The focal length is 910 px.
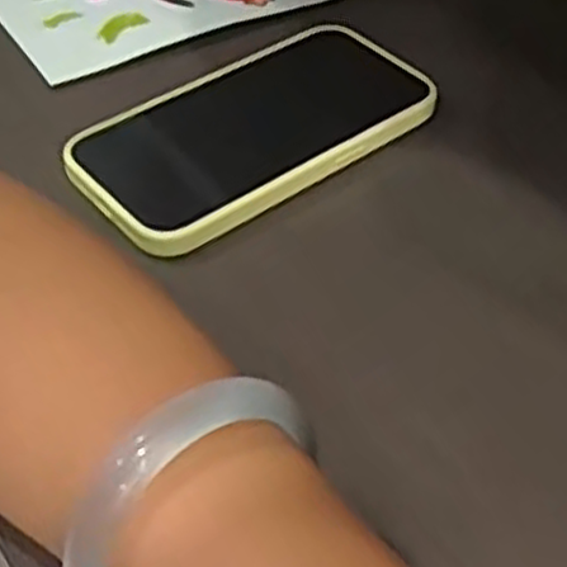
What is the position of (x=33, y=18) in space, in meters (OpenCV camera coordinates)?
(-0.122, -0.130, 0.442)

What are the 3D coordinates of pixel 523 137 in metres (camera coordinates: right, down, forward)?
(0.104, -0.063, 0.390)

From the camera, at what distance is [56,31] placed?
1.442 feet

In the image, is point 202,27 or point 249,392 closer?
point 249,392

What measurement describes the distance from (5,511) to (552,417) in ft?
0.575

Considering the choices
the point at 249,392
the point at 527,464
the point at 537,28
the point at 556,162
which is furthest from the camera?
the point at 537,28

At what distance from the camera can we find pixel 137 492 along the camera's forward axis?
0.204 meters

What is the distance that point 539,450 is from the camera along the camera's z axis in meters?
0.302

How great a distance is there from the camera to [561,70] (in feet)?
1.341

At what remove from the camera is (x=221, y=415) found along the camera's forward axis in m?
0.212

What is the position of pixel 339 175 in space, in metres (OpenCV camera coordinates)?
(0.023, -0.044, 0.369)

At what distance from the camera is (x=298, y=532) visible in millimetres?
202

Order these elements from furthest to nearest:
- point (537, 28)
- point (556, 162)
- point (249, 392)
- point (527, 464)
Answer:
point (537, 28)
point (556, 162)
point (527, 464)
point (249, 392)

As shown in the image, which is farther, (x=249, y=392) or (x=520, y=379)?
(x=520, y=379)

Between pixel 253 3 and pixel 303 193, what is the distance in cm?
14.2

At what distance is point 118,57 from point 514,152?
7.25 inches

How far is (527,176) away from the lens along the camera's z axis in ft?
1.230

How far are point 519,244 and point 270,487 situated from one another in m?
0.178

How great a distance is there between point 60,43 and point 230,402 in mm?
277

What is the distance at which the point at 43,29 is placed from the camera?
43.7 centimetres

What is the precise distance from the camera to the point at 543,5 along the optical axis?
42.9cm

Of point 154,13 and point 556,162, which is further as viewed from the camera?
point 154,13
